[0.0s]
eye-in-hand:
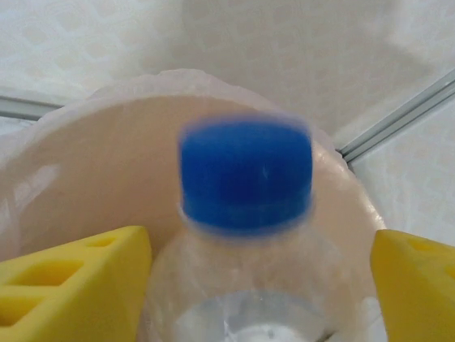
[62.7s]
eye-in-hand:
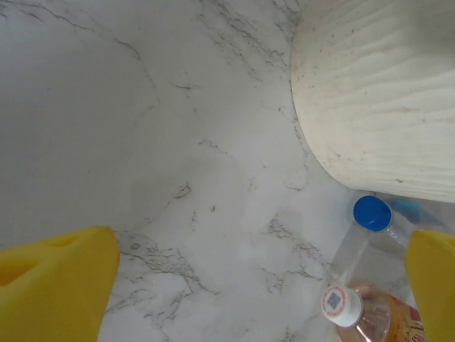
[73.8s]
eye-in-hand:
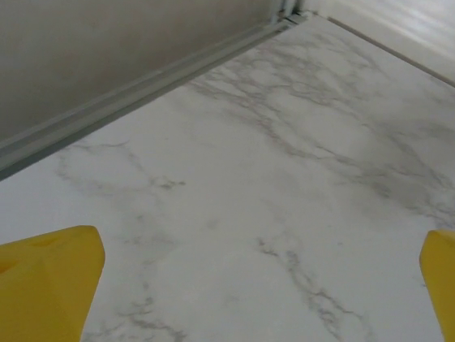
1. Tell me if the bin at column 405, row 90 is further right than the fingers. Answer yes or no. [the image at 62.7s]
Yes.
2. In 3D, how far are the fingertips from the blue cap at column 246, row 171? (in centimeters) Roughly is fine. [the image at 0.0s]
3
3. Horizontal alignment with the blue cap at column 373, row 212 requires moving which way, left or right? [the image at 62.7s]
right
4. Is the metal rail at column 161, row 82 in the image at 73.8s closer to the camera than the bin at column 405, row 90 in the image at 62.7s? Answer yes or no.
No.
